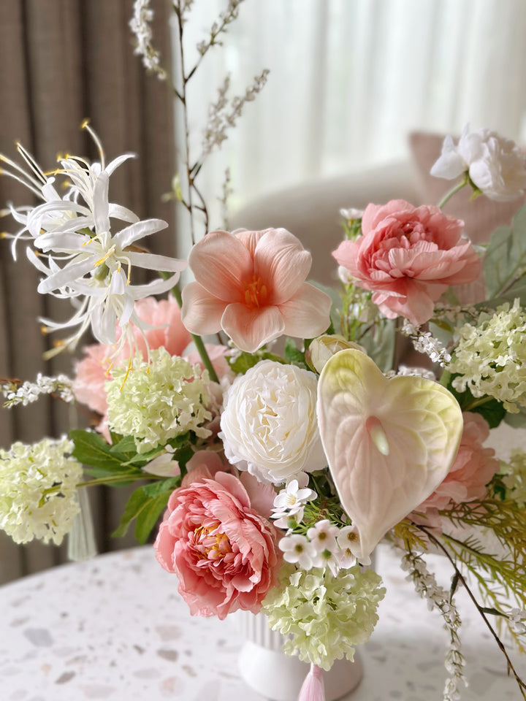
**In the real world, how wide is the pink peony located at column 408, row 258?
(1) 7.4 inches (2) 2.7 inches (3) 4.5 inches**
(3)

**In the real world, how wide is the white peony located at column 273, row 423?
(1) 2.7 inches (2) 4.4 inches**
(1)

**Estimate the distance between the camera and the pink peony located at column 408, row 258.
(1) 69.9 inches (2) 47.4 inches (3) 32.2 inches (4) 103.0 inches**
(3)

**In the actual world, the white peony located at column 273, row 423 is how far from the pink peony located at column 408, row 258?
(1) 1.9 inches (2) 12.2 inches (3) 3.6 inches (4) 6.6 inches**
(4)

